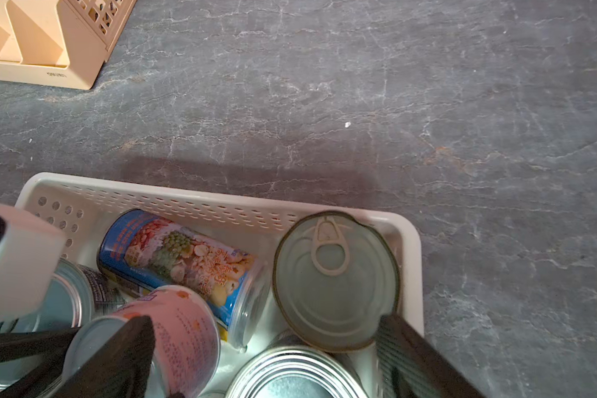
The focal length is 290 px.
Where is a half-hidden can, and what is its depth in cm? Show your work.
Pixel: (153, 254)
Endpoints: (107, 231), (262, 310)
Apparent size = sqrt((262 - 107)^2 + (310 - 231)^2) = 174 px
True size: about 14.9 cm
Distance = focal length * true size / apparent size = 290 * 14.9 / 174 = 24.8 cm
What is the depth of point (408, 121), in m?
0.311
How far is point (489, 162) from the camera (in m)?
0.280
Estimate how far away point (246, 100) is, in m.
0.359
